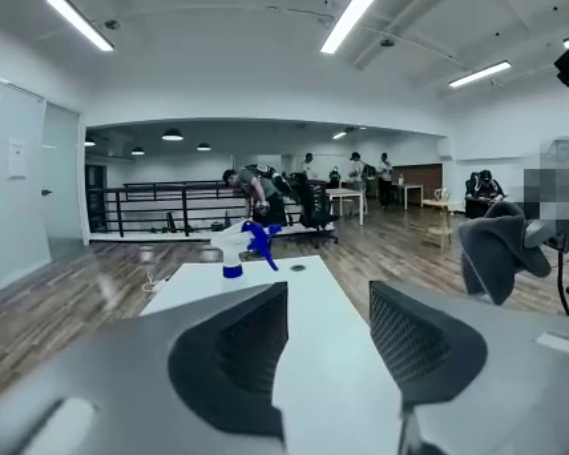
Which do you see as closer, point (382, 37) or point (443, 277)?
point (443, 277)

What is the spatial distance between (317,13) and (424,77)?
10.183 ft

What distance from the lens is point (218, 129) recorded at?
451.9 cm

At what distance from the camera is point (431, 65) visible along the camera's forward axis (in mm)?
2399

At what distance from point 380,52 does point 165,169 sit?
5424mm

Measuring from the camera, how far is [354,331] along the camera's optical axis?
452mm

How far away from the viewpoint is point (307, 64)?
9.542ft

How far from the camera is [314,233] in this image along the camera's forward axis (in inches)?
142.43

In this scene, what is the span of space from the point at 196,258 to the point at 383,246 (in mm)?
2712

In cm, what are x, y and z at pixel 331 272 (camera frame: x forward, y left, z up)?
(228.6, -52.7, -52.4)

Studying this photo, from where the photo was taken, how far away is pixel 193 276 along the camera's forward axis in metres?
0.774

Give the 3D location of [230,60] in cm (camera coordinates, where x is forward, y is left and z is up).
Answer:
(279.1, 109.1, 281.9)

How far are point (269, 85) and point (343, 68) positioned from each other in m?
1.519

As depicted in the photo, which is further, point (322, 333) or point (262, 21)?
point (262, 21)

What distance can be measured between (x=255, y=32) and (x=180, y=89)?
5.333ft

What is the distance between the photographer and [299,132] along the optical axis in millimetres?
4601

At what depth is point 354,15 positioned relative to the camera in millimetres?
1201

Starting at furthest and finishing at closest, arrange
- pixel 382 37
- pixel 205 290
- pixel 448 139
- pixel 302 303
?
1. pixel 448 139
2. pixel 382 37
3. pixel 205 290
4. pixel 302 303

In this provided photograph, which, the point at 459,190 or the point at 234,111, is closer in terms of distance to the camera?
the point at 234,111

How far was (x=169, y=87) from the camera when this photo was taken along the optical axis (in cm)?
286.8

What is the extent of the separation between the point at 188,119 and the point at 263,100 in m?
1.363

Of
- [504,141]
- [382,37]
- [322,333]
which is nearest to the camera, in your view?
[322,333]

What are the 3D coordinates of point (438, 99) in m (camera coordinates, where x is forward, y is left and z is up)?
(3.262, -3.630, 3.016)
